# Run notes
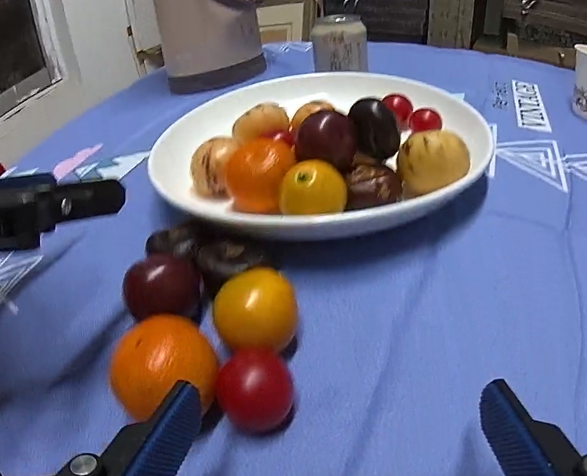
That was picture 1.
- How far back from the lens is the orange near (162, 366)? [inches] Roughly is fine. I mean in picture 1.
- 5 in.
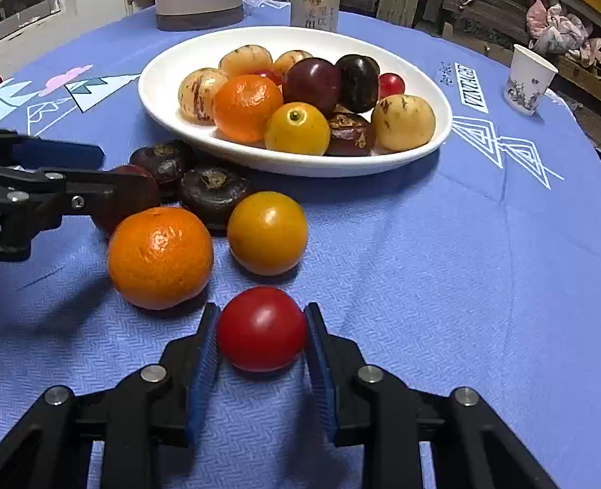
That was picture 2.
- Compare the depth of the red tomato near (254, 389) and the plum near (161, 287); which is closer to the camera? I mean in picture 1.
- The red tomato.
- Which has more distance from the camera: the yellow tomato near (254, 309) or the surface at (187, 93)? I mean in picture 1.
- The surface at (187, 93).
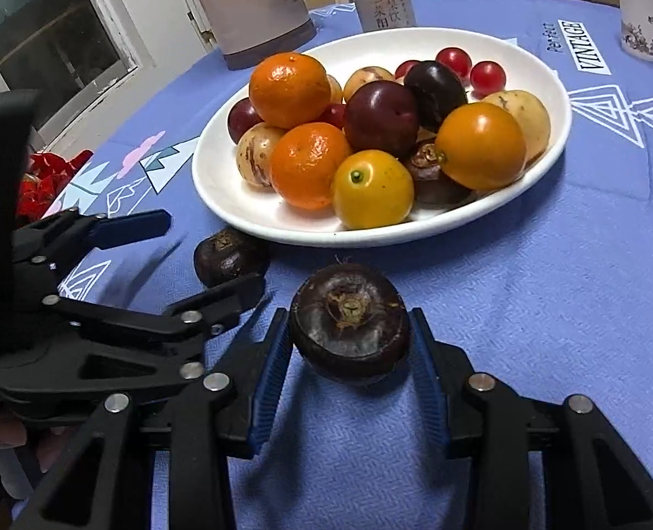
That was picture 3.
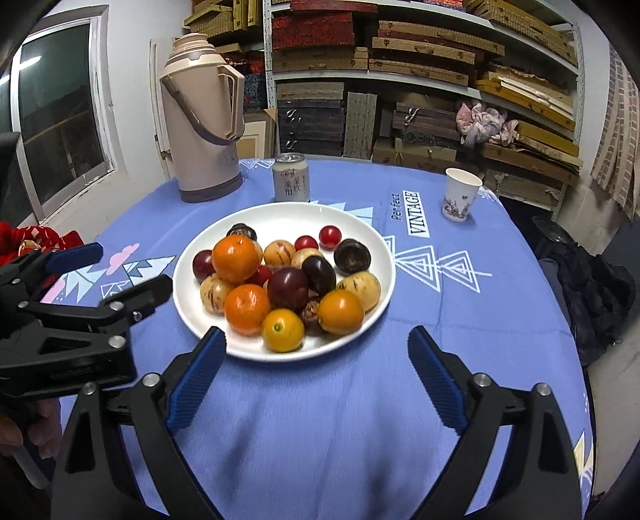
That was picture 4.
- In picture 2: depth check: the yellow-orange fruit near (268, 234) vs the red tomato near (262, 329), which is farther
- The yellow-orange fruit.
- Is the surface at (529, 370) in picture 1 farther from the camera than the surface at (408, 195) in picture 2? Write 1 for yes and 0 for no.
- 0
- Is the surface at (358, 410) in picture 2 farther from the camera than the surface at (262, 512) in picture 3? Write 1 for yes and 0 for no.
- 0
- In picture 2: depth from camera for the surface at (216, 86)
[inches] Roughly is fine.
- 8 in.
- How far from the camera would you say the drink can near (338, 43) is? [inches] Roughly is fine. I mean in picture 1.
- 16 in.
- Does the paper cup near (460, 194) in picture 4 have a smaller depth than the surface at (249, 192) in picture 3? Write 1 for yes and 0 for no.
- 0
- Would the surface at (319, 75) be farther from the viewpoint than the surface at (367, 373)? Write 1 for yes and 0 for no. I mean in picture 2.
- 1
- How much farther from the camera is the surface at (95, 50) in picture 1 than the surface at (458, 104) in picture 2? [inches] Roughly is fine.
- 38 in.
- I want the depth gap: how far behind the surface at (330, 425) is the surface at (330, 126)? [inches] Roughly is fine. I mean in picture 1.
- 3 in.
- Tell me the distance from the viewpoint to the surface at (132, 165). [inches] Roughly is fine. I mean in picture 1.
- 14 in.
